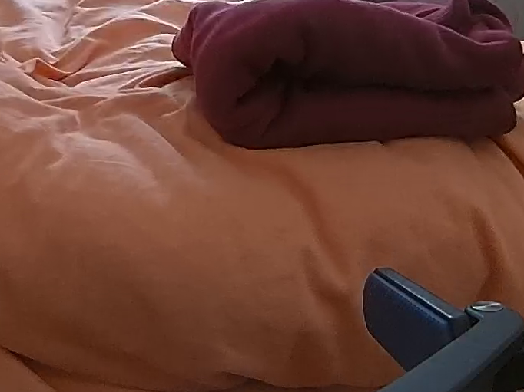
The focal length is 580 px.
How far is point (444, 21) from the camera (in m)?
0.36
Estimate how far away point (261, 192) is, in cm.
27.3
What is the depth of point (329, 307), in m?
0.23
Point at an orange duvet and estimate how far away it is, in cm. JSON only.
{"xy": [18, 159], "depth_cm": 28.1}
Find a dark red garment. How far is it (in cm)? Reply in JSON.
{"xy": [356, 82], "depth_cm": 30.7}
